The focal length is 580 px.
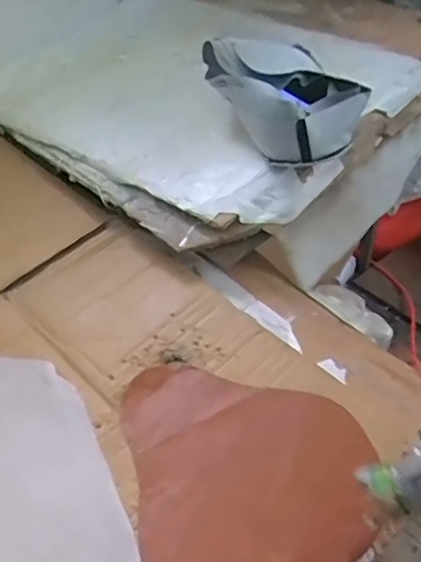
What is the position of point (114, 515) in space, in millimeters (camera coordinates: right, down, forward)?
(-106, 258, 643)

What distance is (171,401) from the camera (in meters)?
0.738

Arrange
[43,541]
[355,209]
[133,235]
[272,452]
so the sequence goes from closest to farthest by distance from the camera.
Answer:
[43,541]
[272,452]
[133,235]
[355,209]

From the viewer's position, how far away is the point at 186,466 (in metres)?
0.684

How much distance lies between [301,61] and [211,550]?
77.1cm

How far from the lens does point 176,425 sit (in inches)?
28.18

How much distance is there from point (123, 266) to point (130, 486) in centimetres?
33.5

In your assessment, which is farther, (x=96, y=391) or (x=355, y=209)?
(x=355, y=209)

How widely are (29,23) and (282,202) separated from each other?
2.414 ft

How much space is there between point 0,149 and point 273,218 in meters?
0.592

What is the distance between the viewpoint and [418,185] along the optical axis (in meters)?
1.543

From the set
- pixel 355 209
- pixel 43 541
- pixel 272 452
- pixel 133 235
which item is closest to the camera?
pixel 43 541

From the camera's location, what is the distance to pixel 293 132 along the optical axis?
85.4 centimetres

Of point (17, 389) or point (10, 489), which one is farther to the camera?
point (17, 389)

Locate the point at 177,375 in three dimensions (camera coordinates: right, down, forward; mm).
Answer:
(-43, 124, 759)

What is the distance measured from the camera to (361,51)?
1.077 meters

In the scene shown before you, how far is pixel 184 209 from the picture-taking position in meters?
0.894

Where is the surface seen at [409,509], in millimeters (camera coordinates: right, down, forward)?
(110, 126, 327)

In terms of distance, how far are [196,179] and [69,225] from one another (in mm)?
225

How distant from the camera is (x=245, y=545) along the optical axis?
2.082ft

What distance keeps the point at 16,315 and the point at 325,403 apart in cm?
46.2

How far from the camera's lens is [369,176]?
3.301 ft

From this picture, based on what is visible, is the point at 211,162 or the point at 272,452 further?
the point at 211,162
